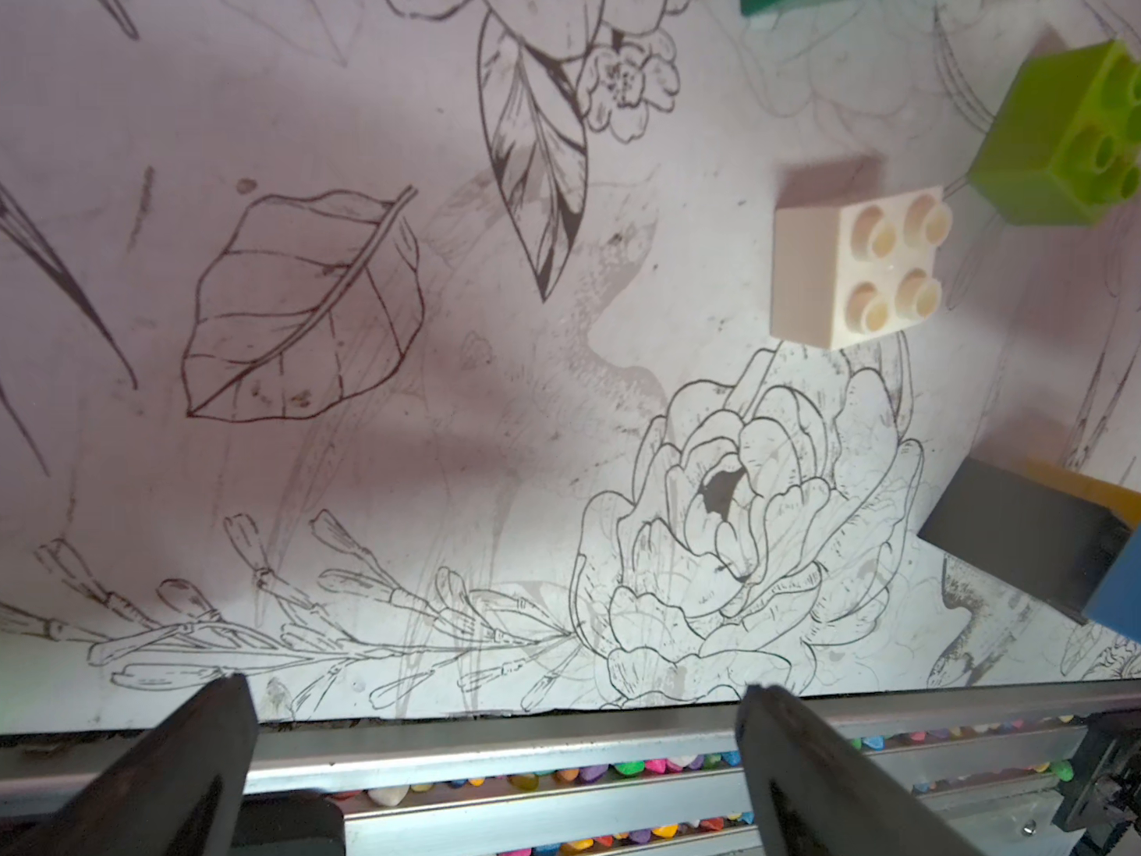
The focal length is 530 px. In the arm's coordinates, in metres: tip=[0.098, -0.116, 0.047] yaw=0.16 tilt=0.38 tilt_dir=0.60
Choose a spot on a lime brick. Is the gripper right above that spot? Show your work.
Lime brick: at (1083, 107)
Spot straight below the gripper: (446, 576)
Offset right in the image ≈ 0.163 m
Offset up in the image ≈ 0.106 m
Image right, in the arm's axes = (cos(yaw), sin(yaw)) = (cos(0.16), sin(0.16)) = (0.987, 0.159)
Image up, in the arm's axes = (-sin(yaw), cos(yaw)) = (-0.159, 0.987)
Move = offset right × image right + offset up × image up = 0.163 × (0.987, 0.159) + 0.106 × (-0.159, 0.987) = (0.144, 0.131) m
Goal = tip + move = (0.098, -0.116) + (0.144, 0.131) = (0.242, 0.015) m
Length of the move = √(0.144² + 0.131²) = 0.195 m
Lined up (within 0.02 m)? 0.195 ≥ 0.02, so no
